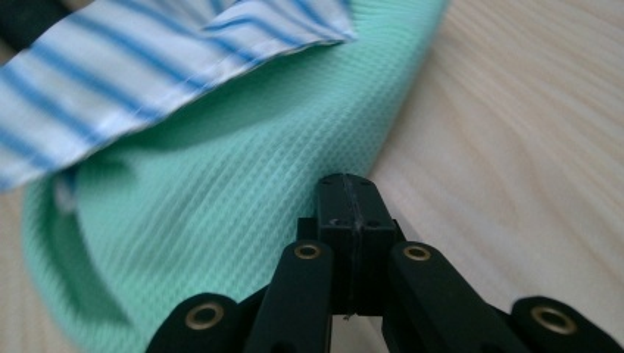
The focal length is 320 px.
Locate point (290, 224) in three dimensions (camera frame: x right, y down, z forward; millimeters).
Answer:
(-6, 13, 86)

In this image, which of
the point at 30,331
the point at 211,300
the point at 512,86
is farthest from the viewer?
the point at 512,86

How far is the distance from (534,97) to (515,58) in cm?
2.2

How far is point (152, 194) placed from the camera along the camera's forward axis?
8.6cm

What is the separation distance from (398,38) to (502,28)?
7.2cm

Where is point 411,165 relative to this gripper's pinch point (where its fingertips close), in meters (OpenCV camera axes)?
(0.029, -0.011, 0.010)

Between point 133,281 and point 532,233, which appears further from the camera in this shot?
point 532,233

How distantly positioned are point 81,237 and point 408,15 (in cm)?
13.5

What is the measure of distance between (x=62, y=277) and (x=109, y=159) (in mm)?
35

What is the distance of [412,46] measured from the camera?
111 millimetres

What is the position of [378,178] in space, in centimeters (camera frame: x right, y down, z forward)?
(2.5, 0.1, 12.0)

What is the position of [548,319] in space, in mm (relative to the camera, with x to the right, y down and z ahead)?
(39, 24, 53)

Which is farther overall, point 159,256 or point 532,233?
point 532,233

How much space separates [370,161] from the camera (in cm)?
11.7

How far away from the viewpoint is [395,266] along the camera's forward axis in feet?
0.21

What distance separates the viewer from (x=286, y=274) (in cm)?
6.1

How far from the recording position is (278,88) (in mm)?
114

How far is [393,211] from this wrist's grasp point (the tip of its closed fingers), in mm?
22

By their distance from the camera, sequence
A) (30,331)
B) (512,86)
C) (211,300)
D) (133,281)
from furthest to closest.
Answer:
(512,86) > (30,331) > (133,281) > (211,300)

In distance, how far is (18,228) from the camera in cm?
12.5

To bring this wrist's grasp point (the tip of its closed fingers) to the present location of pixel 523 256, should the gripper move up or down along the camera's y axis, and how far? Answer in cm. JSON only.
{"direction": "down", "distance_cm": 2.0}

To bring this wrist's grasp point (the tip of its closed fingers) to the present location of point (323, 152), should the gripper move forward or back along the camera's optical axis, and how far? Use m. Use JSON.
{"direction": "back", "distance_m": 0.021}

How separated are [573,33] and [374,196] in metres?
0.14

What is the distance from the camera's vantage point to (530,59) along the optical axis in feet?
0.46

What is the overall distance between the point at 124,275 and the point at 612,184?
0.16 meters

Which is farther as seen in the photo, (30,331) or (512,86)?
(512,86)

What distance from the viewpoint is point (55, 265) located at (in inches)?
3.50
